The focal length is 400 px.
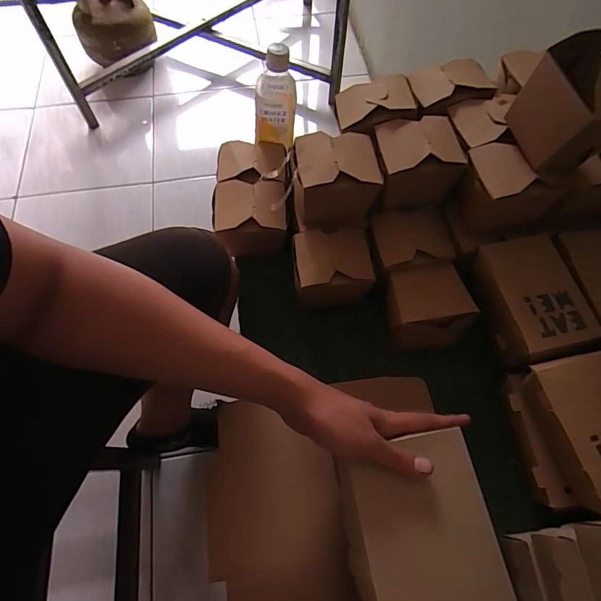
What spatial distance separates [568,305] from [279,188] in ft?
1.280

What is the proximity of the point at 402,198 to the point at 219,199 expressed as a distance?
0.251 m

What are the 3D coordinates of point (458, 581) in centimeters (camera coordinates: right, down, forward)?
(14.0, 24.9, 35.8)

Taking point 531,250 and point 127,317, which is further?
point 531,250

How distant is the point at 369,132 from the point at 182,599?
0.898 meters

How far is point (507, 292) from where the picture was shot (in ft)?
1.579

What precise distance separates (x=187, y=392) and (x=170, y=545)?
1.106 feet

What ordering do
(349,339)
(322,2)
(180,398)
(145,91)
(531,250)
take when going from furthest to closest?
(322,2) > (145,91) > (180,398) > (349,339) > (531,250)

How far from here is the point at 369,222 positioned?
1.802 feet

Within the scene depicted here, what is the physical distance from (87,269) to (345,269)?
0.292 meters

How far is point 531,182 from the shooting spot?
46.0cm

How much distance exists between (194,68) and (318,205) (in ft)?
4.701

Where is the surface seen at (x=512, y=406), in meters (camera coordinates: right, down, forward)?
(0.249, 0.125, 0.476)

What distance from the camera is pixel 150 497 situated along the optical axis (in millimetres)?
860

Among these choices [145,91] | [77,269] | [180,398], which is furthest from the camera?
[145,91]

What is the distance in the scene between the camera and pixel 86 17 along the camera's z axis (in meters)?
1.321

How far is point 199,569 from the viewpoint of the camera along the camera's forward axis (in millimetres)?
817

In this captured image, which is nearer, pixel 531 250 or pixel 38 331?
pixel 38 331

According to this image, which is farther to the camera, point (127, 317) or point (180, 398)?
point (180, 398)

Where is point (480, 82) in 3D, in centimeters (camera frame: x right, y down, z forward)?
(23.7, -28.8, 53.3)

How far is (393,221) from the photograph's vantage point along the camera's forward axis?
0.541 meters

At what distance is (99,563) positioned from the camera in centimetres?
80.2

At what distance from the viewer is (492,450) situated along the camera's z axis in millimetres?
510
